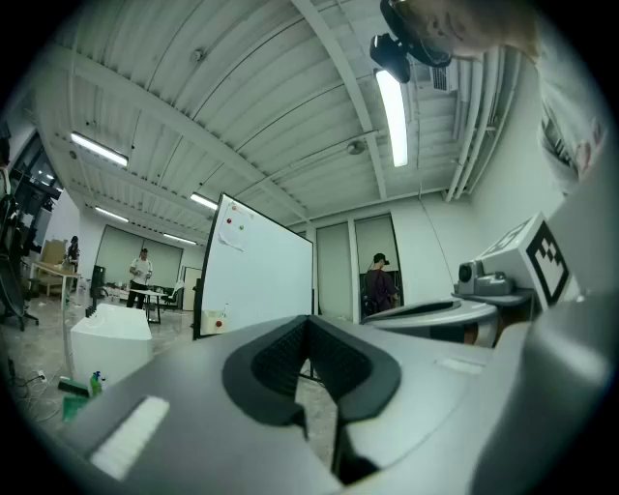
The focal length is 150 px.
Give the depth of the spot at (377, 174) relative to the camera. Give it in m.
The camera sees the spot at (377, 174) at a depth of 1.76m.
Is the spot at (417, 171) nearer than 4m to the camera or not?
Yes.
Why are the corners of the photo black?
The camera seems to have a fisheye lens, whose round image leaves the corners dark.
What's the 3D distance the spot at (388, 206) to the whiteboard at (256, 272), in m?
The distance of the spot at (388, 206) from the whiteboard at (256, 272) is about 2.49m.
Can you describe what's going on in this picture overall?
This is a wide fisheye view of an indoor workspace with a white ceiling, long light fixtures and a standing whiteboard near the middle. A few people are standing in the background, and part of a person wearing something dark on their head leans in at the top right. Dark gripper jaws and grey surfaces fill the foreground, and a black-and-white square marker shows on the right.
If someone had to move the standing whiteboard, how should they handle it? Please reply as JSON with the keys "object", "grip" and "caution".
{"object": "whiteboard", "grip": "hold it by the frame at the edges", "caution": "keep it upright, move it slowly and avoid knocking off the items stuck to its surface"}
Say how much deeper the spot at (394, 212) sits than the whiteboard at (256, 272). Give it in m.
The front-to-back separation from the whiteboard at (256, 272) back to the spot at (394, 212) is 1.37m.
